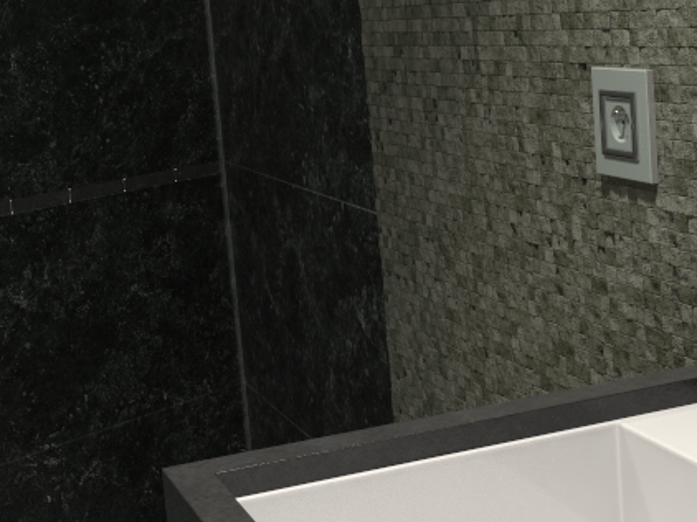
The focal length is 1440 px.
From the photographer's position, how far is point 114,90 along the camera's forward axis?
3229mm

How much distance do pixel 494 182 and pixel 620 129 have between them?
370 mm

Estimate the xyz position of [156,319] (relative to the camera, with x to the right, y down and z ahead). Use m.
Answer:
(-0.44, 0.13, 3.36)

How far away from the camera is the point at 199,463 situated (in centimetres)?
134

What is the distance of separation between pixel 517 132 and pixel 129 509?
176 centimetres

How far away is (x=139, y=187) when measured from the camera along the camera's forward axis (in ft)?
10.8

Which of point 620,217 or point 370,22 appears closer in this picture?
point 620,217

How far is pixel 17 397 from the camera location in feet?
10.2

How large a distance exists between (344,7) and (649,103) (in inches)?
40.3

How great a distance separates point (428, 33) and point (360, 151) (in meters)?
0.41

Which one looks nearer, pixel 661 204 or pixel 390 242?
pixel 661 204

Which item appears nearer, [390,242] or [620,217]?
[620,217]

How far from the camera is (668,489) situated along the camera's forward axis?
136cm

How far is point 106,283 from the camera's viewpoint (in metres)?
3.25

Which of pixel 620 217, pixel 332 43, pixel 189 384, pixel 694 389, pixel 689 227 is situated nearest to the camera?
pixel 694 389

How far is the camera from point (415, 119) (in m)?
2.27

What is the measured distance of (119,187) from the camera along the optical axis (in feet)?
10.7

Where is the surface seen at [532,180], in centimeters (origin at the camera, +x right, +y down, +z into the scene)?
(25, -11, 192)

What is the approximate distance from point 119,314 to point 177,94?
525mm

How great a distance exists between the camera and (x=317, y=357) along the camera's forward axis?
2.96m

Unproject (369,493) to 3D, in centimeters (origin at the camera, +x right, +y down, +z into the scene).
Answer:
(2, 22, 136)

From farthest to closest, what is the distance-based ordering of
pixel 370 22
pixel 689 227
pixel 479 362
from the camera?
pixel 370 22 → pixel 479 362 → pixel 689 227

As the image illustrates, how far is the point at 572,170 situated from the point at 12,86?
160 cm
